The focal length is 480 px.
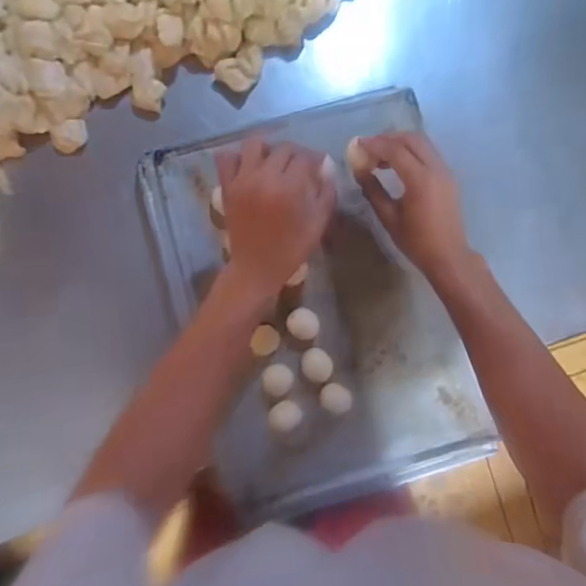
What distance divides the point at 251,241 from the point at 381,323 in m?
0.24

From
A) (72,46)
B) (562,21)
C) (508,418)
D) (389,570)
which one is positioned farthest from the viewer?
(562,21)

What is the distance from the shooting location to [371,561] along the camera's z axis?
0.51 metres

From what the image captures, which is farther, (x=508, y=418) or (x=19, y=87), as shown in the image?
(x=19, y=87)

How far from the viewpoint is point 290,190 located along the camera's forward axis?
1.389 ft

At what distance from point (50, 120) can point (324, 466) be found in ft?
1.76

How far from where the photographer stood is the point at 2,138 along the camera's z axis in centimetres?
56.2

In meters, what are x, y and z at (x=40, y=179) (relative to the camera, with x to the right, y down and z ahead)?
(-0.323, -0.145, 0.611)

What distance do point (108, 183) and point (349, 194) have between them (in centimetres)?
31.8

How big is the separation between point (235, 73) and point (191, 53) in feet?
0.19

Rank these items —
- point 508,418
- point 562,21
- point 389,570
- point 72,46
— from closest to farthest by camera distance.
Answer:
point 508,418 → point 389,570 → point 72,46 → point 562,21

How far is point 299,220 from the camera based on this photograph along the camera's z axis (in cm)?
43.1

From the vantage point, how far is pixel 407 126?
0.58 metres

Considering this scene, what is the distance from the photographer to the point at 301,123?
0.58m

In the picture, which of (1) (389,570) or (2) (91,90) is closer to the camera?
(1) (389,570)

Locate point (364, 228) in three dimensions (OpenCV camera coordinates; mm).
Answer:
(87, -78, 580)

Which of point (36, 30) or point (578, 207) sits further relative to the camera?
point (578, 207)

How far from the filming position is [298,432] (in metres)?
0.58

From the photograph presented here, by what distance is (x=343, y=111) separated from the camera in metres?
0.58

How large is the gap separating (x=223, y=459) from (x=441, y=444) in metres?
0.27

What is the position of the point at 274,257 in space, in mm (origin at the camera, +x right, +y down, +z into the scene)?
(-17, -33, 440)

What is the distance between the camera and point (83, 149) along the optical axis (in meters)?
0.61

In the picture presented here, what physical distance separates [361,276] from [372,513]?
0.35m
